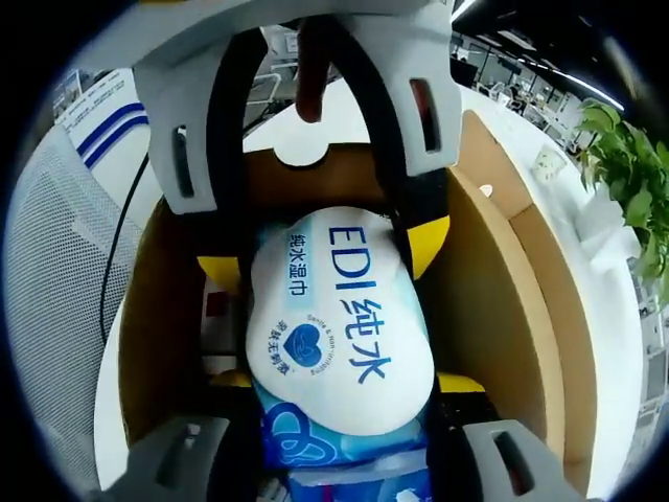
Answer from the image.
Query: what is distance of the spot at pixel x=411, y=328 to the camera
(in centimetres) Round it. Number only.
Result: 8
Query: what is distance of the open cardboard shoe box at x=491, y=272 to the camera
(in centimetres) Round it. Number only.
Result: 8
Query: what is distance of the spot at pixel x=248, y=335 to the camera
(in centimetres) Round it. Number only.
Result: 8
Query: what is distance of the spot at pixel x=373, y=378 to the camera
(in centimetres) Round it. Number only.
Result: 7
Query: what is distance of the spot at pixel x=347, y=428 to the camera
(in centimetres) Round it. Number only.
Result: 6
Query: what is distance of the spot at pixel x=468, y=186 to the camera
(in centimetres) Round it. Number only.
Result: 10
